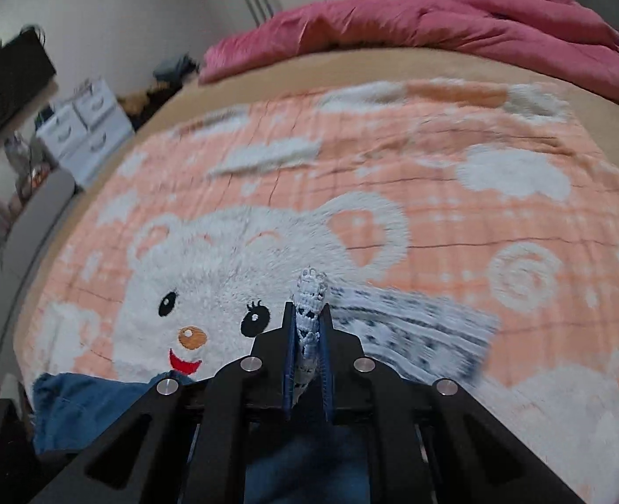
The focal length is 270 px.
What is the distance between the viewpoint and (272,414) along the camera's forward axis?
6.7cm

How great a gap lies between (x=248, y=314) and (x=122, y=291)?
8.23 inches

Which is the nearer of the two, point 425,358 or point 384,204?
point 425,358

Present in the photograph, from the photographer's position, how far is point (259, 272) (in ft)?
0.830

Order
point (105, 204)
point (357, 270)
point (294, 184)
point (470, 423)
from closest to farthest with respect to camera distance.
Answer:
point (470, 423)
point (357, 270)
point (294, 184)
point (105, 204)

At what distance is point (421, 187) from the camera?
25.2 cm

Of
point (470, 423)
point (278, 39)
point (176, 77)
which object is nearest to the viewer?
point (470, 423)

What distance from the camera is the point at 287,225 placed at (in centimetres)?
27.7

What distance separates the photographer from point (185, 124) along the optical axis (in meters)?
0.524

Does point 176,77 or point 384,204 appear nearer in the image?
point 384,204

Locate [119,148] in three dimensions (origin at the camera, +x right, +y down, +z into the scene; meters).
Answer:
(-1.120, -0.602, 1.225)

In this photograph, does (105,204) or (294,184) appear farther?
(105,204)

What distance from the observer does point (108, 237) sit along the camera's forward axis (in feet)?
1.263

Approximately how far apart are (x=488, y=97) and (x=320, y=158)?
0.273 metres

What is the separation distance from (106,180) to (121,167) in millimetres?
65

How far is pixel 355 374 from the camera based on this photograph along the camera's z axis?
3.02 inches

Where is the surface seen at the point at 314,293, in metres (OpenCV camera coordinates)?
(0.003, 0.023, 0.147)

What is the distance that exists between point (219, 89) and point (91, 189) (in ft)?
1.654

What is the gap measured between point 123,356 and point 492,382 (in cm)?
35.2

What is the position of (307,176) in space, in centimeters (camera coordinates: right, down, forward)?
(-0.3, -8.9, 31.0)

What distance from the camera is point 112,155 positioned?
3.914ft

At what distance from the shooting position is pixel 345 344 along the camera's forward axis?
0.092 metres

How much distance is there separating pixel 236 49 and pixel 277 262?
90.5 cm
